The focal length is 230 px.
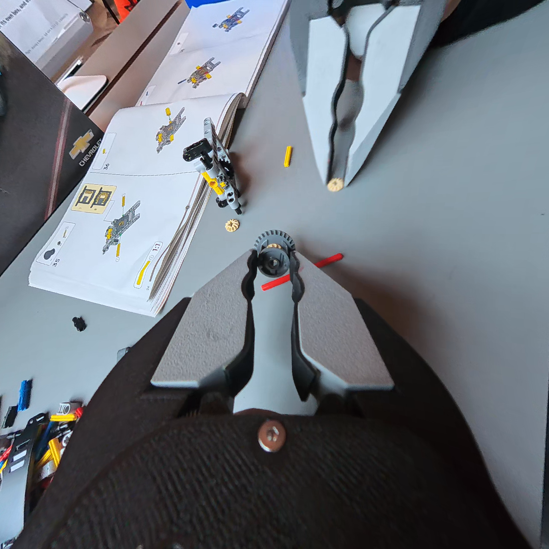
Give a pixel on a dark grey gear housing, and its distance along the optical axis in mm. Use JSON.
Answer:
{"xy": [274, 261], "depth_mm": 142}

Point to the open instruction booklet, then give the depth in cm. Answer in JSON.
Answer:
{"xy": [127, 193], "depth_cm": 26.5}

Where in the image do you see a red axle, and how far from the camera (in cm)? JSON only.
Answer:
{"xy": [329, 261], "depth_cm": 16.7}

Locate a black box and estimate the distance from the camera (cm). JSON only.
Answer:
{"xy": [38, 154], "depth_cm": 27.2}

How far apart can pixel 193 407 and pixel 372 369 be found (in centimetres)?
5.2

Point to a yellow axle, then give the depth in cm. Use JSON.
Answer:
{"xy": [287, 156], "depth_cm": 21.6}

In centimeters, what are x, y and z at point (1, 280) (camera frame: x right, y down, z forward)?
(-32.4, 0.8, 27.3)

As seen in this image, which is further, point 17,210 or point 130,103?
point 130,103

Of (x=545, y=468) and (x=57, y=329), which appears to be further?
(x=57, y=329)

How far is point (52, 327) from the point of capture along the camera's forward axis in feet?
0.73

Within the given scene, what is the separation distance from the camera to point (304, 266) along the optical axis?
11.5 centimetres

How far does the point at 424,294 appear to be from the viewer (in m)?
0.14

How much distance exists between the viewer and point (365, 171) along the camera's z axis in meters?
0.19

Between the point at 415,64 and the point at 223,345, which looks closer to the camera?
the point at 223,345

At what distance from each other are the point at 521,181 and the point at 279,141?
193mm

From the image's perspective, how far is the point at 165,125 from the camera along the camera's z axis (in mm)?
286

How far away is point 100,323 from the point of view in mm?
208

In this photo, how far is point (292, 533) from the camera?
1.50 inches

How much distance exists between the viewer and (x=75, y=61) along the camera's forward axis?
34.4 centimetres

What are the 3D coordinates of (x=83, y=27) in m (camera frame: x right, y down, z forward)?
(-0.278, -0.360, 0.336)

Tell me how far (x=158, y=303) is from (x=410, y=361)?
18.7cm

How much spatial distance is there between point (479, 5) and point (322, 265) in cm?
27.0
